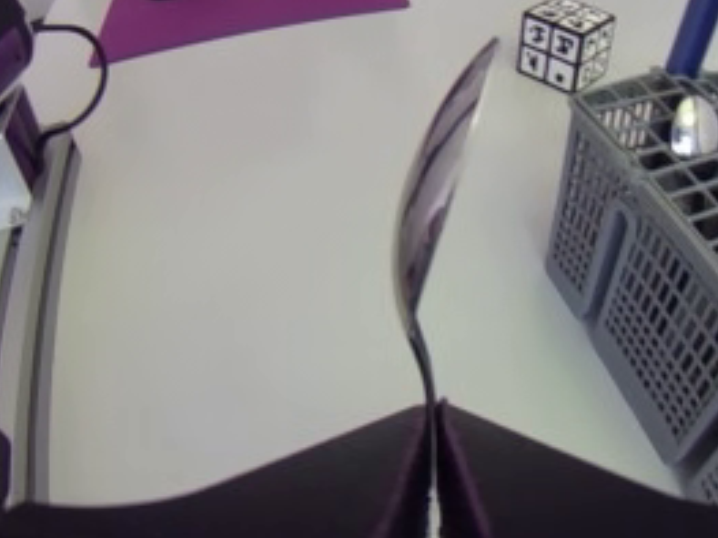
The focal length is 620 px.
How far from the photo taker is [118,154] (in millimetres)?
477

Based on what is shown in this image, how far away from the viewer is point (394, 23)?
59.7 centimetres

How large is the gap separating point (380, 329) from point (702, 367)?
174 mm

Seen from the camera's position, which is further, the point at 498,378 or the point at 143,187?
the point at 143,187

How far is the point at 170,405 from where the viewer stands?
319 millimetres

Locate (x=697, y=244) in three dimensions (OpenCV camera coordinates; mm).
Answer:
(128, -9, 211)

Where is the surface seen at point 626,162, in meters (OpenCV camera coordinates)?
(0.113, -0.046, 0.244)

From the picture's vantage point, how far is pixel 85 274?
0.389m

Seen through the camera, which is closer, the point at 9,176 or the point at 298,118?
the point at 9,176

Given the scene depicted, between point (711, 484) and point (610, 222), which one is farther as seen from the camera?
point (610, 222)

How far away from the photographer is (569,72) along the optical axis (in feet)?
1.565

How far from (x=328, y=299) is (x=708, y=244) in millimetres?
215

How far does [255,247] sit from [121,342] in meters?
0.105

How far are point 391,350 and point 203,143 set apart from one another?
24.7 cm

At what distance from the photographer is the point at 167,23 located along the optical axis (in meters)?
0.637

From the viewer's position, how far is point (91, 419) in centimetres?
31.6

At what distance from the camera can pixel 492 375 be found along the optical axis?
1.043 feet

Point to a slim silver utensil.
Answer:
(432, 195)
